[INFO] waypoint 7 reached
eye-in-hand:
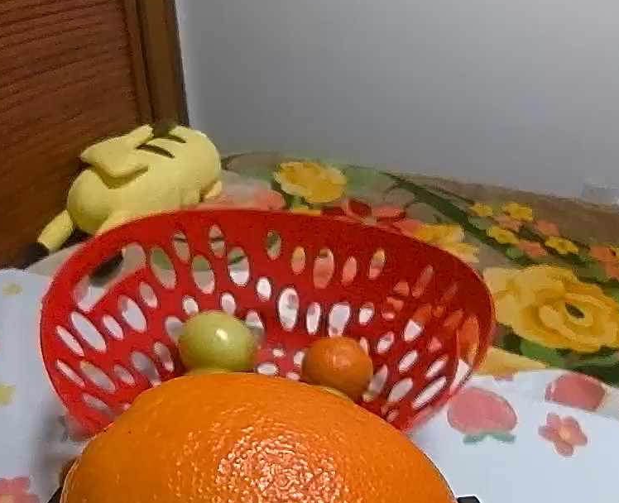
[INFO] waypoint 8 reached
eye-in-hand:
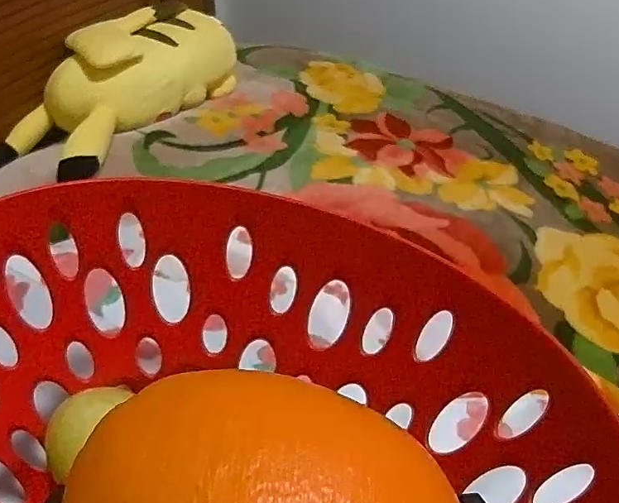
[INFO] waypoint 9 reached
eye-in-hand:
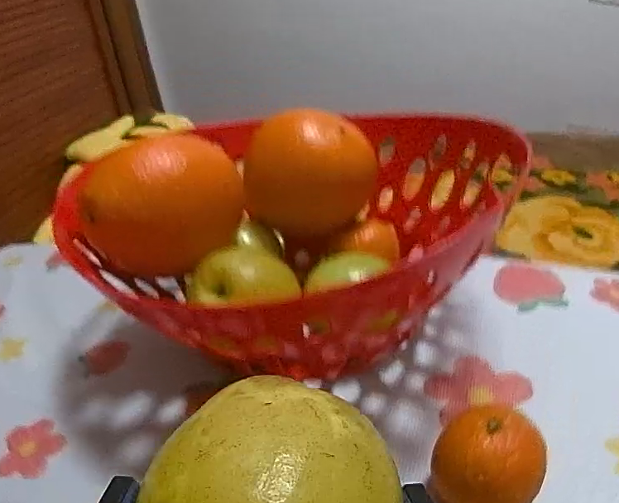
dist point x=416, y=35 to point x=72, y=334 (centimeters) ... 192.4
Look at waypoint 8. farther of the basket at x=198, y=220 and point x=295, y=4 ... point x=295, y=4
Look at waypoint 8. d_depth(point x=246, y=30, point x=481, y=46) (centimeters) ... 39.5
